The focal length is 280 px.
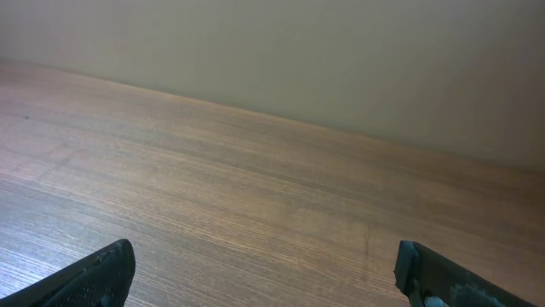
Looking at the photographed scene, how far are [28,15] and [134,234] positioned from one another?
0.728m

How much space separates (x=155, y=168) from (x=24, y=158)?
0.189 meters

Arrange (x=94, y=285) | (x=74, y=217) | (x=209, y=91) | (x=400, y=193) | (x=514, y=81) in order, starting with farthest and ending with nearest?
(x=209, y=91) → (x=514, y=81) → (x=400, y=193) → (x=74, y=217) → (x=94, y=285)

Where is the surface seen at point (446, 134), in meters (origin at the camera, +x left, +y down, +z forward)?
(-0.374, -0.039, 0.579)

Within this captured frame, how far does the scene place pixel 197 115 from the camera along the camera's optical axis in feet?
1.944

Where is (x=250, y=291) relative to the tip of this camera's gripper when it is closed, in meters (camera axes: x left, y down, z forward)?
(0.018, 0.100, 0.174)

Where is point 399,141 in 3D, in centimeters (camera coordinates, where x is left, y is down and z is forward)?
(-28.3, -2.3, 59.9)

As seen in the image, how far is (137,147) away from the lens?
1.517ft

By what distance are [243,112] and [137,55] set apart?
301 millimetres

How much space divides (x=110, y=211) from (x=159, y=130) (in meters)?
0.217

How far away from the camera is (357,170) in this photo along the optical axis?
1.573 ft

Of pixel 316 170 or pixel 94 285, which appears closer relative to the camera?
pixel 94 285

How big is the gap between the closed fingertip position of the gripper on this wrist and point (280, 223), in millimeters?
264

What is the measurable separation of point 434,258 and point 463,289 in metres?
0.012

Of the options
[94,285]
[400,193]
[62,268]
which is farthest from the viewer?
[400,193]

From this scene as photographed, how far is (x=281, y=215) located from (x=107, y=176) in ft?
0.828

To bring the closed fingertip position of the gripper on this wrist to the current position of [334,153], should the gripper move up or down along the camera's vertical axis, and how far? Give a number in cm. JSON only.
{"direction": "up", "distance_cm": 3.3}

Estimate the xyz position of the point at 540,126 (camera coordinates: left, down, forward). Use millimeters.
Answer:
(-524, -50, 530)

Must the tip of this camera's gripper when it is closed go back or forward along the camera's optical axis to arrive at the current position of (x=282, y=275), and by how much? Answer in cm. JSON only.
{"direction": "forward", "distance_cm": 19.3}

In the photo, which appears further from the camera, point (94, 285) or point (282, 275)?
point (282, 275)

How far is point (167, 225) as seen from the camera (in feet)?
1.076

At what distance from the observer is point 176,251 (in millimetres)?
298

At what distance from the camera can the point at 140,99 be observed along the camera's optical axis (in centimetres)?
63.2

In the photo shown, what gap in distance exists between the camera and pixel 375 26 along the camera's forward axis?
1.699 ft

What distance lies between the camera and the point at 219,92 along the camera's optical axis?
66.1cm

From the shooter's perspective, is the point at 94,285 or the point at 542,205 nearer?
the point at 94,285

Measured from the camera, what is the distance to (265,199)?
390 mm
